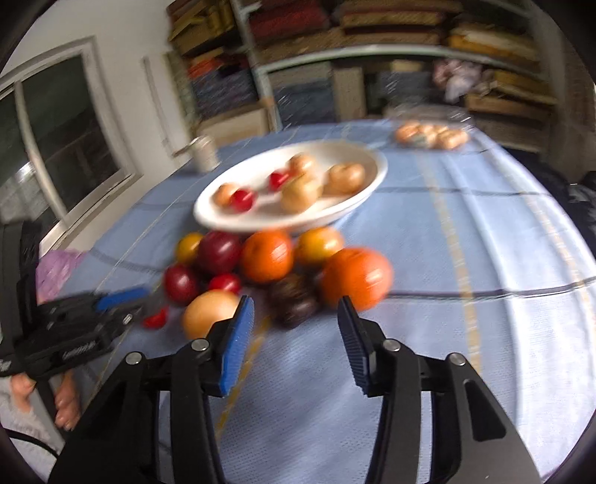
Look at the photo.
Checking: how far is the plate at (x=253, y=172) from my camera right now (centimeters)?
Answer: Somewhere near 38.0 cm.
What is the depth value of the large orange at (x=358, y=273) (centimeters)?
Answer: 14.0 cm.
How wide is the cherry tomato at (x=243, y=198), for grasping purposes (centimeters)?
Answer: Just about 3.3 cm.
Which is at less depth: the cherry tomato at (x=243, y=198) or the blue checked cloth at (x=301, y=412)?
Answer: The closer one is the blue checked cloth.
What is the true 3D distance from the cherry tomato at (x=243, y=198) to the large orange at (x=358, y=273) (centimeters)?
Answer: About 18.9 cm.
